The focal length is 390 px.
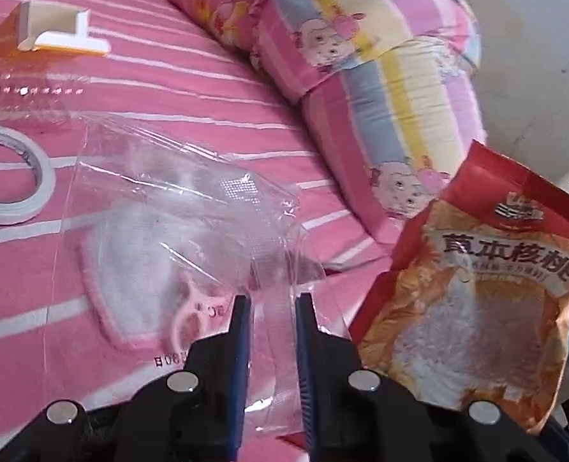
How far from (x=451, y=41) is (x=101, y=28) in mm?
598

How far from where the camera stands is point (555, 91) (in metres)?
1.34

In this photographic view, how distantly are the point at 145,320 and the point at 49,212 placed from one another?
113 millimetres

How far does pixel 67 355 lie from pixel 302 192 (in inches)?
17.17

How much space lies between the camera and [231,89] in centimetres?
66.4

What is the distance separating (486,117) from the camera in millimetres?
1527

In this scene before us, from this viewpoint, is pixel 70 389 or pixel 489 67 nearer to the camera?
pixel 70 389

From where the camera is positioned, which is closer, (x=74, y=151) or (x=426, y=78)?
(x=74, y=151)

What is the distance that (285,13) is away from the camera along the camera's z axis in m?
0.60

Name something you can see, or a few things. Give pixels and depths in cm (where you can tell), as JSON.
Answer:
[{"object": "crumpled clear plastic bag", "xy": [180, 202]}, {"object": "snack bag", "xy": [480, 291]}, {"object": "orange-white box", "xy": [46, 33], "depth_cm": 22.2}]

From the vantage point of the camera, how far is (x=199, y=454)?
0.07 metres

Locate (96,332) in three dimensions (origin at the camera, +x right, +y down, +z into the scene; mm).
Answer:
(-123, 69, 234)

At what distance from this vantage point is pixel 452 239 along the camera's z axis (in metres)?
0.21

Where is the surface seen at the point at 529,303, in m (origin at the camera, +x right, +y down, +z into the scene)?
(0.130, 0.040, 0.177)

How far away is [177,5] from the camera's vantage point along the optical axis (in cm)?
76.0

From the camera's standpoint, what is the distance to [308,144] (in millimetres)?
728

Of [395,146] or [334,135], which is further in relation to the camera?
[334,135]

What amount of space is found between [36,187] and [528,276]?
340 mm
